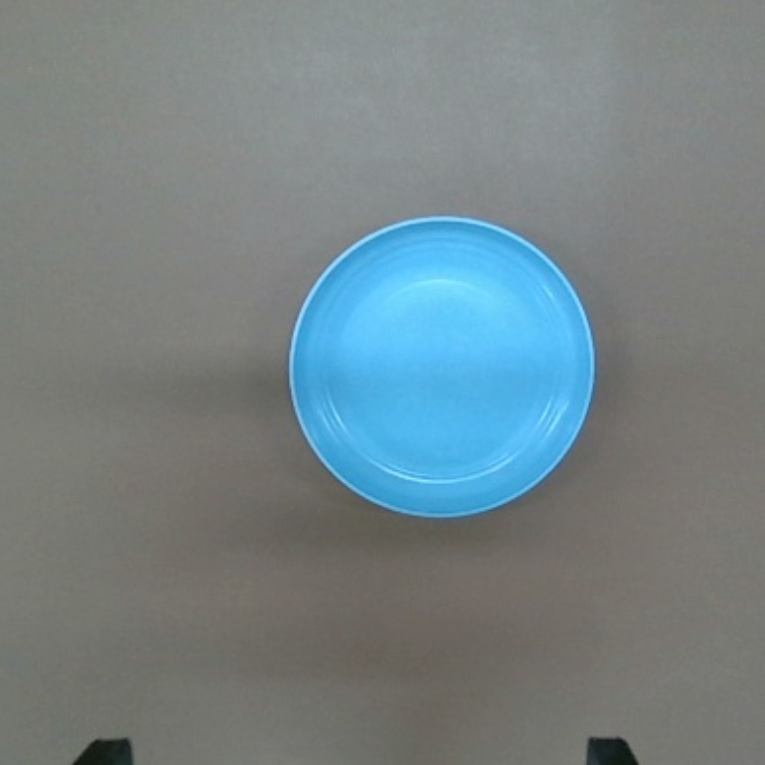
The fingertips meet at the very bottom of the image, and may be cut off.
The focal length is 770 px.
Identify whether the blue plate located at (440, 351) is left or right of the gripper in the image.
Right, as far as I can tell.
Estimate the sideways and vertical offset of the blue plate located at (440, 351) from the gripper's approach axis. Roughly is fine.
Move the gripper 0.03 metres to the right and 0.11 metres up.
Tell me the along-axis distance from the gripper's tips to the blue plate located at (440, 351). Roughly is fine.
Roughly 0.36 metres.
